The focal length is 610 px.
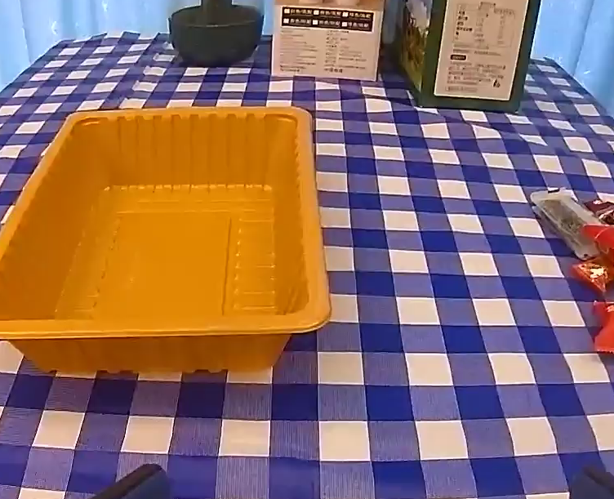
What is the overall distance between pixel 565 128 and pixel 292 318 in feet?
1.68

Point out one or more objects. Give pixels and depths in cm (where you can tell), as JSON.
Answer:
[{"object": "green box", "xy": [469, 23], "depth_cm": 62.9}, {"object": "dark glass jar", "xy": [217, 2]}, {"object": "white box", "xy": [331, 2], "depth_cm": 69.7}, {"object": "empty orange plastic tray", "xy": [46, 329], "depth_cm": 30.5}]

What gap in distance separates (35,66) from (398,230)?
2.012ft

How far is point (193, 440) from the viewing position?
0.33 meters

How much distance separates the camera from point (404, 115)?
66.1 cm

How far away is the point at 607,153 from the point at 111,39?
71.9cm

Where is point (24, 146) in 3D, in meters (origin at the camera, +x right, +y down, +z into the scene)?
(-0.301, -0.115, 0.595)

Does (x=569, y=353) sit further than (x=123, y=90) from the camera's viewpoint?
No

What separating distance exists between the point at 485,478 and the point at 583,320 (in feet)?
0.55

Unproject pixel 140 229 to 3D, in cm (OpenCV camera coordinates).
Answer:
(-13.5, -1.9, 48.6)

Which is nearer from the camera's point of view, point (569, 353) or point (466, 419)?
point (466, 419)

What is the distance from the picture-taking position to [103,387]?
0.35m

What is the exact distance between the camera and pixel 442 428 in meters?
0.34

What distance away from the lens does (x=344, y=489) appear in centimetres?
30.5

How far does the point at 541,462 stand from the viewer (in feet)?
1.04

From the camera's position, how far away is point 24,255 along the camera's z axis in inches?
15.03

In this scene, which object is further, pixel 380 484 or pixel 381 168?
pixel 381 168

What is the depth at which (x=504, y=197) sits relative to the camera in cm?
54.4
